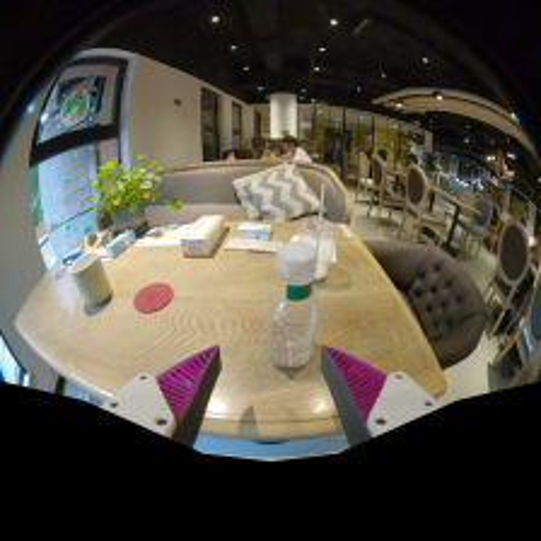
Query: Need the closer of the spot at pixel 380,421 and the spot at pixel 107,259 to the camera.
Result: spot at pixel 380,421
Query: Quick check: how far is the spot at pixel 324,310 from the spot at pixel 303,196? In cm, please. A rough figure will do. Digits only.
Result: 106
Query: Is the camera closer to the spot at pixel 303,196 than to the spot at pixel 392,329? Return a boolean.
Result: False
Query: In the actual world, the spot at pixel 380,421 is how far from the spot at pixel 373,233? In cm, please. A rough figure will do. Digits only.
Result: 279
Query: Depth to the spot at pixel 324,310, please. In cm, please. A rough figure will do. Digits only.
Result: 36
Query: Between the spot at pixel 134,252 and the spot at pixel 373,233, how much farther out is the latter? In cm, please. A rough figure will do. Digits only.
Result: 195
